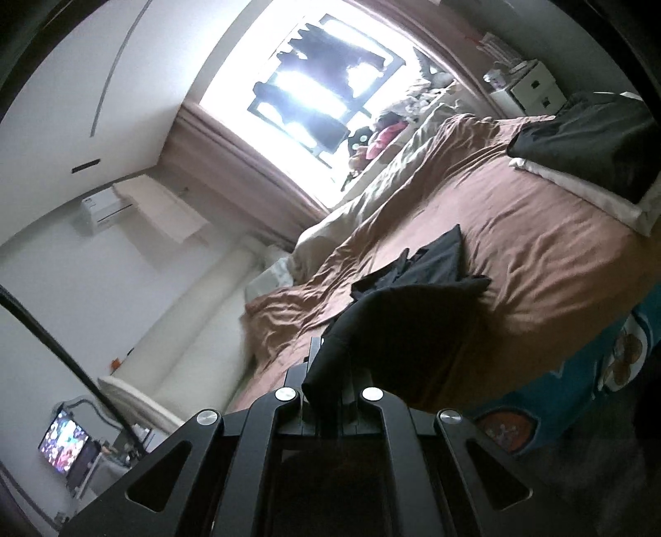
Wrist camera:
<question>How far back from the lens is the spot at (371, 419) in cm?</question>
<answer>7.5</answer>
<question>How far back from the lens is the spot at (362, 464) in cm?</question>
<answer>6.7</answer>
<question>How far back from the lens is the spot at (224, 429) in cm?</question>
<answer>6.6</answer>
<question>How far back from the lens is the spot at (274, 410) in cm?</question>
<answer>7.3</answer>
<question>How far back from the lens is the spot at (267, 425) in cm?</question>
<answer>6.7</answer>
